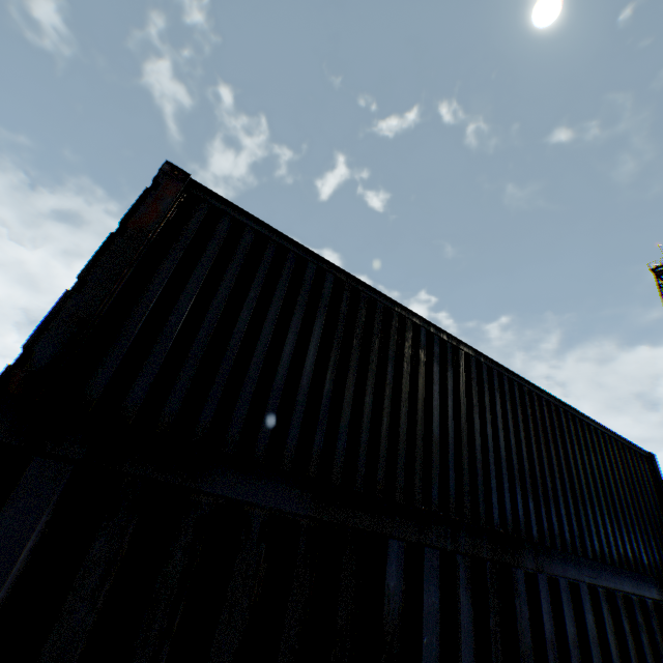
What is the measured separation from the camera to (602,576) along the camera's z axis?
2.95m

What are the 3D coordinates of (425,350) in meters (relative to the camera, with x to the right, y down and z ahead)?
(1.44, 0.29, 5.09)

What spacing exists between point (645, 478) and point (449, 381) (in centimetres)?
677

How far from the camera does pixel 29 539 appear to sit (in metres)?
1.19

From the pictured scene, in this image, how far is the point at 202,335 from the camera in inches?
130

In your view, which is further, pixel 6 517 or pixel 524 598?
pixel 524 598

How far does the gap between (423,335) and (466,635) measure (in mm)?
3721

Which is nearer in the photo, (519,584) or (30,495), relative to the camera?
(30,495)

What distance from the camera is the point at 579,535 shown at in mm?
5527

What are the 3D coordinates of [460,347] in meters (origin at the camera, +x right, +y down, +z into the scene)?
(2.18, 0.27, 5.61)

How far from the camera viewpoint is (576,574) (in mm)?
2762

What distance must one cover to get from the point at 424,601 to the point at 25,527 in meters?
2.00

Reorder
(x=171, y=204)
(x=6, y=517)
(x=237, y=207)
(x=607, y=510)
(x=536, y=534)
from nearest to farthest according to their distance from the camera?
1. (x=6, y=517)
2. (x=171, y=204)
3. (x=237, y=207)
4. (x=536, y=534)
5. (x=607, y=510)

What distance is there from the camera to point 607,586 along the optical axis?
2.93 m

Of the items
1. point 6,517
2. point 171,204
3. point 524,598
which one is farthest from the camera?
point 171,204

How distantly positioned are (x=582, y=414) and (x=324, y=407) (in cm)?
656

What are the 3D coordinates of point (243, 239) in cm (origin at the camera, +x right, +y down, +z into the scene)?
(-106, -111, 400)

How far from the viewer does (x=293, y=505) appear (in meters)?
1.72

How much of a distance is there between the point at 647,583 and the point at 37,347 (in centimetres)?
595

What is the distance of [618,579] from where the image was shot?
3068mm

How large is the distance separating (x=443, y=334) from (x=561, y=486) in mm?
3431

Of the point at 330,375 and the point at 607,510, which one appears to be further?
the point at 607,510

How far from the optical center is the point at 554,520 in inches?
207
